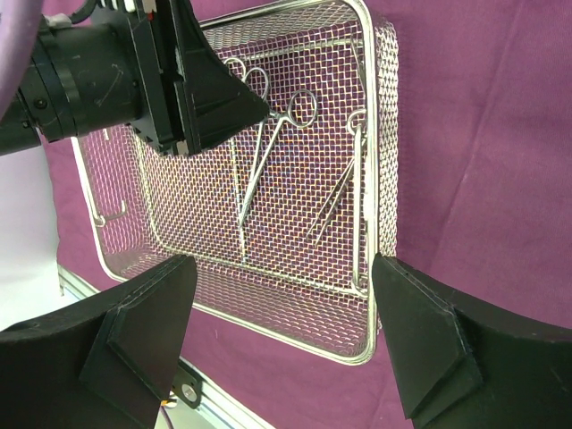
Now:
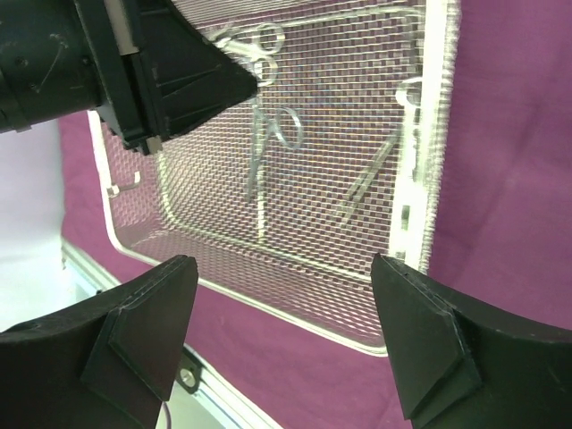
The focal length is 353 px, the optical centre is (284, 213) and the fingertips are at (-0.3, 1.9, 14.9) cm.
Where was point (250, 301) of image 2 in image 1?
[235, 320]
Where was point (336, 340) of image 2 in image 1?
[314, 352]
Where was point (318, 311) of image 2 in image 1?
[297, 325]
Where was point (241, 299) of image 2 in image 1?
[227, 318]
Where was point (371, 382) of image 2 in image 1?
[361, 380]
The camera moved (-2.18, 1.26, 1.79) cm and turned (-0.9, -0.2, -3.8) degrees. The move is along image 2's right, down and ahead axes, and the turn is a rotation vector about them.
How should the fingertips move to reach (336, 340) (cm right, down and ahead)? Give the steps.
In image 1: (314, 352)
Lens distortion: small
With the camera's turn undone = (314, 352) rotated by (0.9, 0.2, 3.8) degrees = (306, 347)
Parallax in x = 306 − 336 = -30 px
Pixels from centre = 306 − 284 = 22 px
Depth = (focal length × move right − pixels from centre × move ahead) / parallax = (353 × (-2.18) − 22 × 1.79) / (-30) = (-769.54 − 39.38) / (-30) = -808.92 / (-30) = 27.0 cm
Right of the camera = (x − centre x) × depth / focal length = (336 − 284) × 27.0 / 353 = 4.0 cm
Down from the camera = (y − centre y) × depth / focal length = (340 − 213) × 27.0 / 353 = 9.7 cm
From the fingertips = (right, down, depth) − fingertips = (4.0, 9.7, 27.0) − (-0.3, 1.9, 14.9) = (4.3, 7.8, 12.1) cm
Between the fingers? no
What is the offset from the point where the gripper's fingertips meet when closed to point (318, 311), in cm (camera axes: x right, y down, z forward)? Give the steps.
In image 1: (297, 325)
Lens distortion: small
With the camera's turn undone = (297, 325) rotated by (0.9, 0.2, 3.8) degrees = (291, 320)
Parallax in x = 291 − 318 = -27 px
Pixels from centre = 291 − 284 = 7 px
Depth = (focal length × move right − pixels from centre × move ahead) / parallax = (353 × (-2.18) − 7 × 1.79) / (-27) = (-769.54 − 12.53) / (-27) = -782.07 / (-27) = 29.0 cm
Right of the camera = (x − centre x) × depth / focal length = (318 − 284) × 29.0 / 353 = 2.8 cm
Down from the camera = (y − centre y) × depth / focal length = (311 − 213) × 29.0 / 353 = 8.1 cm
From the fingertips = (right, down, depth) − fingertips = (2.8, 8.1, 29.0) − (-0.3, 1.9, 14.9) = (3.1, 6.2, 14.1) cm
Between the fingers? no
